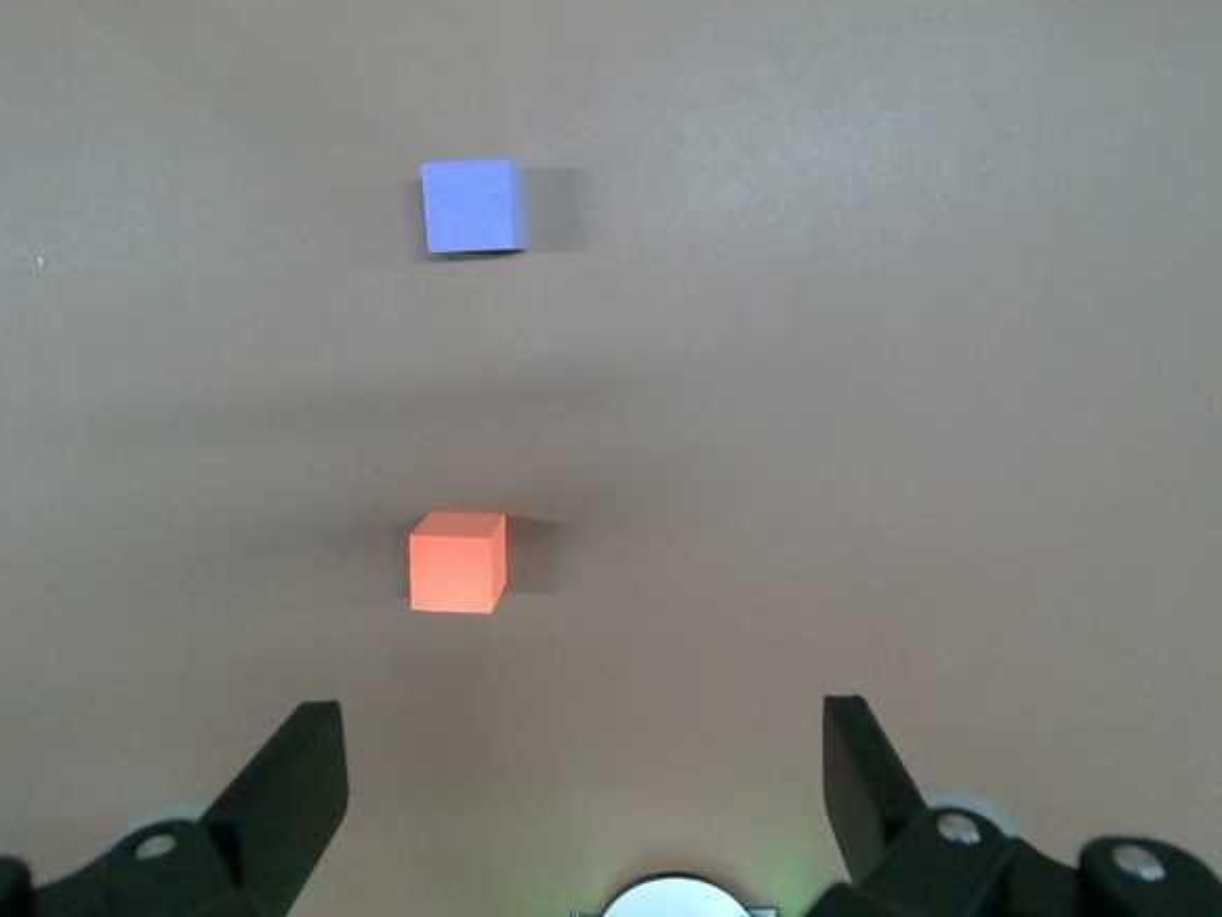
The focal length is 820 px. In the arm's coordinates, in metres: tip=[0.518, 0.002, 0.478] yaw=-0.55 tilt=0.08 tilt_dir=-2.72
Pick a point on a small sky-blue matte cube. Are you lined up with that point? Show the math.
Small sky-blue matte cube: at (472, 196)
Going straight down, the gripper lands at: (647, 378)
Offset right in the image ≈ -0.116 m
Offset up in the image ≈ 0.134 m
Image right, in the arm's axes = (cos(yaw), sin(yaw)) = (cos(-0.55), sin(-0.55)) = (0.853, -0.523)
Image up, in the arm's axes = (-sin(yaw), cos(yaw)) = (0.523, 0.853)
Move = offset right × image right + offset up × image up = -0.116 × (0.853, -0.523) + 0.134 × (0.523, 0.853) = (-0.029, 0.175) m
New position = tip + move = (0.518, 0.002) + (-0.029, 0.175) = (0.489, 0.177) m
Length of the move = √((-0.029)² + 0.175²) = 0.177 m
Lined up (within 0.02 m)? 0.177 ≥ 0.02, so no
